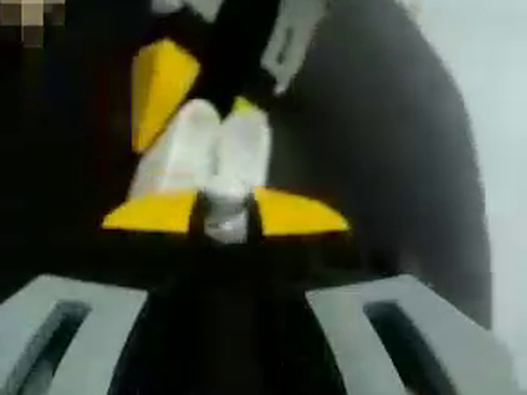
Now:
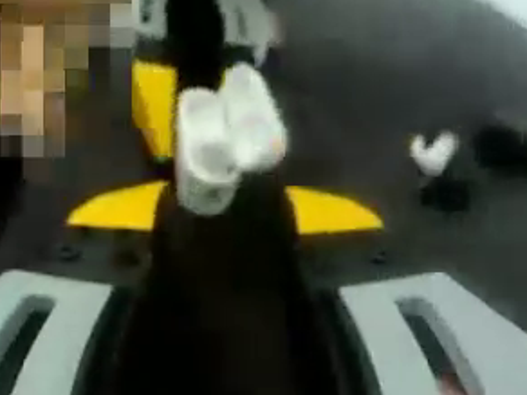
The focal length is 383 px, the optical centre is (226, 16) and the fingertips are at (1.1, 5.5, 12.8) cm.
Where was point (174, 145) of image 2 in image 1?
[154, 144]
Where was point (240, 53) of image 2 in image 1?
[266, 81]
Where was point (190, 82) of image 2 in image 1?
[205, 92]
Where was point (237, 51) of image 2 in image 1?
[265, 79]
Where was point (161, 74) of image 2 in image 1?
[184, 63]
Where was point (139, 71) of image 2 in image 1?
[166, 47]
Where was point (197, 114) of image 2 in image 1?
[194, 130]
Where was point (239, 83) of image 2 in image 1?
[245, 128]
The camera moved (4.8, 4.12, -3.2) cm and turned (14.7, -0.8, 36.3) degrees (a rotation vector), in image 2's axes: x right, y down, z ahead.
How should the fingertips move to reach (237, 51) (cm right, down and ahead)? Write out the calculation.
Same point in image 1: (265, 79)
Lens distortion: small
Corrected for the turn = (265, 79) rotated by (-14.7, 0.8, -36.3) degrees = (336, 139)
Shift in x = 336 - 237 = 99 px
Pixels from centre = 336 - 226 = 110 px
Depth = (focal length * move right - pixels from centre * move ahead) / shift = (383 * 4.8 - 110 * (-3.2)) / 99 = (1838.4 - (-352)) / 99 = 2190.4 / 99 = 22.1 cm
Right of the camera = (x - centre x) * depth / focal length = (237 - 226) * 22.1 / 383 = 0.6 cm
Down from the camera = (y - centre y) * depth / focal length = (51 - 16) * 22.1 / 383 = 2.0 cm
From the fingertips = (right, down, depth) - fingertips = (0.6, 2.0, 22.1) - (1.1, 5.5, 12.8) = (-0.5, -3.5, 9.3) cm
Between the fingers? no
